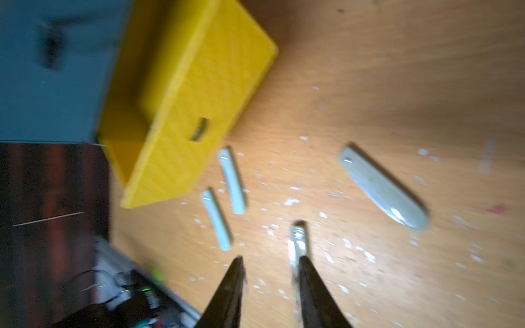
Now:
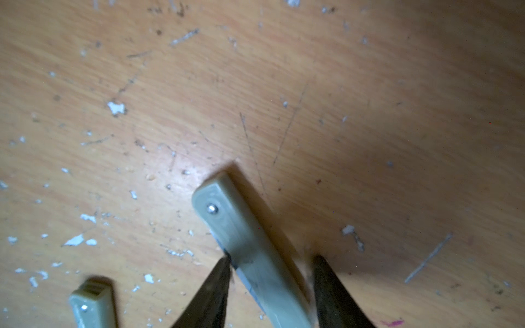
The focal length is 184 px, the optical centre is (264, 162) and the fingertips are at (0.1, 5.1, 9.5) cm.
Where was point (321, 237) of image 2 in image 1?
[409, 161]
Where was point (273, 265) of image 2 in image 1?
[387, 179]
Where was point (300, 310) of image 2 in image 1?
[413, 204]
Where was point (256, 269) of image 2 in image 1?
[377, 184]
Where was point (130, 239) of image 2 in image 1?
[313, 193]
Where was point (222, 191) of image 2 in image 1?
[350, 150]
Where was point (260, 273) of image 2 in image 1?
[380, 185]
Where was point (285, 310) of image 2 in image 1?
[402, 206]
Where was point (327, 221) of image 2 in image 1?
[408, 151]
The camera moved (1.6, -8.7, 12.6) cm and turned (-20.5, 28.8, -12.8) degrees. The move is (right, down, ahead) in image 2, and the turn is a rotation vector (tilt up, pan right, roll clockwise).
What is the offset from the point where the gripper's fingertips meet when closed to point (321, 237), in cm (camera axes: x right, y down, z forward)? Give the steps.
Same point in image 1: (409, 161)
Lens distortion: small
Corrected for the turn = (409, 161) rotated by (20.5, -28.8, 12.8) degrees = (301, 117)
Disparity in y = 117 − 237 = -120 px
Pixels from centre = 117 − 162 = -45 px
Depth = (focal length × move down − pixels from centre × move ahead) / disparity = (184 × (-8.7) − (-45) × 12.6) / (-120) = (-1600.8 − (-567)) / (-120) = -1033.8 / (-120) = 8.6 cm
Right of the camera ≈ 2.7 cm
Down from the camera ≈ 3.3 cm
Offset = (right, down, depth) − fingertips = (2.7, 3.3, 8.6) − (0.1, 5.1, 9.5) = (2.6, -1.8, -0.9) cm
Would closing now pinch that exact spot? no
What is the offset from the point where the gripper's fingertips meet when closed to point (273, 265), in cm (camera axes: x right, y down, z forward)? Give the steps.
Same point in image 1: (387, 179)
Lens distortion: small
Corrected for the turn = (387, 179) rotated by (20.5, -28.8, 12.8) degrees = (282, 127)
Disparity in y = 127 − 265 = -138 px
Pixels from centre = 127 − 162 = -35 px
Depth = (focal length × move down − pixels from centre × move ahead) / disparity = (184 × (-8.7) − (-35) × 12.6) / (-138) = (-1600.8 − (-441)) / (-138) = -1159.8 / (-138) = 8.4 cm
Right of the camera ≈ 0.4 cm
Down from the camera ≈ 4.4 cm
Offset = (right, down, depth) − fingertips = (0.4, 4.4, 8.4) − (0.1, 5.1, 9.5) = (0.3, -0.7, -1.1) cm
Would closing now pinch that exact spot? maybe
